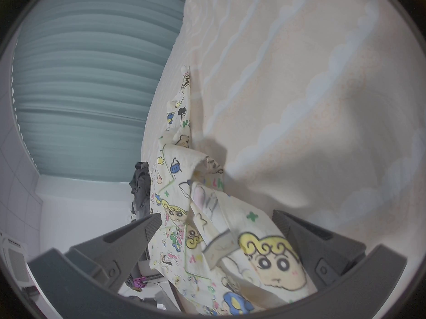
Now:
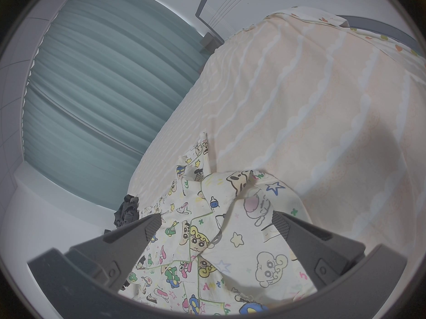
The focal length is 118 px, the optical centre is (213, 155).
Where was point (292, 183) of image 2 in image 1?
[302, 82]
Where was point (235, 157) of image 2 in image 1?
[221, 77]
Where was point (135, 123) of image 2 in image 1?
[130, 92]
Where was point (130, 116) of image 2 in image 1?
[123, 87]
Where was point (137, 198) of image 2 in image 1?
[146, 163]
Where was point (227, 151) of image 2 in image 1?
[212, 75]
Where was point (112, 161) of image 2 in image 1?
[120, 136]
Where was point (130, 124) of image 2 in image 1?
[125, 95]
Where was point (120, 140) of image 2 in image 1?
[121, 113]
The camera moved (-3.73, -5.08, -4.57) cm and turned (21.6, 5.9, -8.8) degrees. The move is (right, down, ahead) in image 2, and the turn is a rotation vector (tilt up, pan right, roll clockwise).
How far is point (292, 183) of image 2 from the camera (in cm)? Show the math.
In image 1: (302, 82)
Lens distortion: too large to triangulate
Depth ≈ 13.2 cm
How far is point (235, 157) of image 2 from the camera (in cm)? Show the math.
In image 1: (221, 77)
Lens distortion: too large to triangulate
Depth ≈ 23.2 cm
